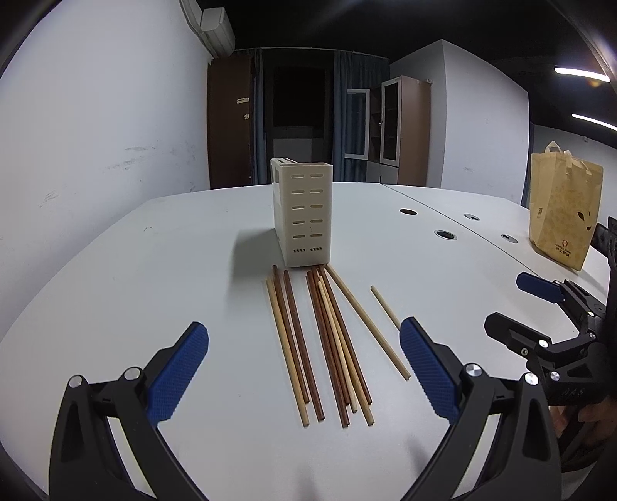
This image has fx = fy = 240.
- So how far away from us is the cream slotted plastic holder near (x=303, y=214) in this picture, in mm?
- 333 millimeters
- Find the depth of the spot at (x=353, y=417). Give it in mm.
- 163 millimeters
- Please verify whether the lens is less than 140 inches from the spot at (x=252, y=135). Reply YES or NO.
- YES
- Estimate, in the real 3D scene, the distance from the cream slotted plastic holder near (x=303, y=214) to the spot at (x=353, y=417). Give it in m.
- 0.262 meters
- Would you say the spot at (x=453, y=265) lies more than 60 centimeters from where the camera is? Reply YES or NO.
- NO
